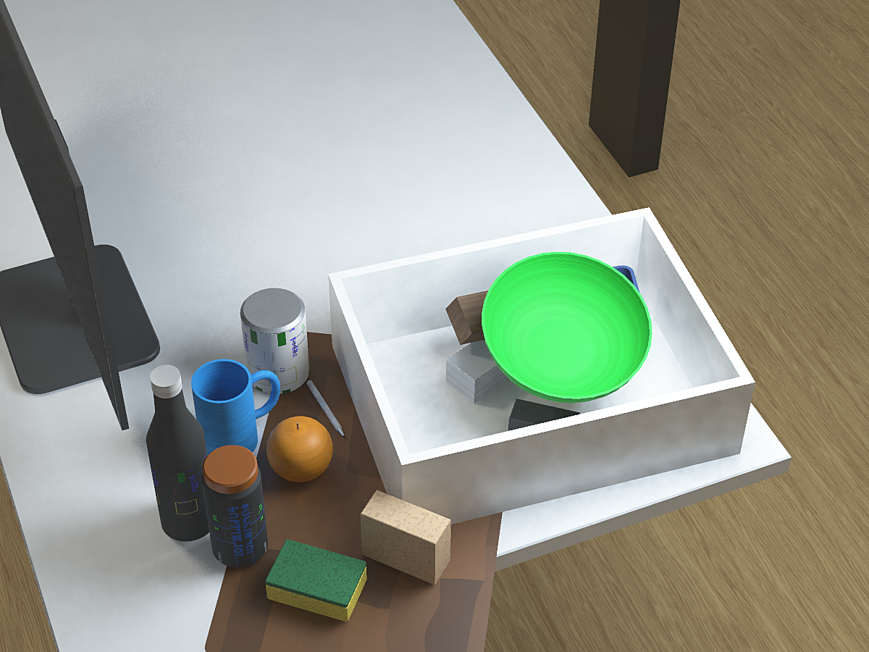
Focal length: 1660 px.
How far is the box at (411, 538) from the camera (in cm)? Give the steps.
Physical size ≈ 10.3 cm
Opposite edges: (361, 518), (450, 555)
Apparent size = √((450 − 361)² + (555 − 518)²) = 96 px
Distance = focal length × physical size / apparent size = 1660 × 10.3 / 96 = 178.1 cm
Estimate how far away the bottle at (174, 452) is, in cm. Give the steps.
Physical size ≈ 5.8 cm
Opposite edges: (149, 457), (206, 448)
Apparent size = √((206 − 149)² + (457 − 448)²) = 58 px
Distance = focal length × physical size / apparent size = 1660 × 5.8 / 58 = 166.0 cm
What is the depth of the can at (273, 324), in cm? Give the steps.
Physical size ≈ 10.2 cm
Opposite edges: (271, 288), (277, 377)
Apparent size = √((277 − 271)² + (377 − 288)²) = 89 px
Distance = focal length × physical size / apparent size = 1660 × 10.2 / 89 = 190.2 cm
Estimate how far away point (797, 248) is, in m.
3.197
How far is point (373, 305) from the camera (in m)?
1.954
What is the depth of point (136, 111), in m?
2.318
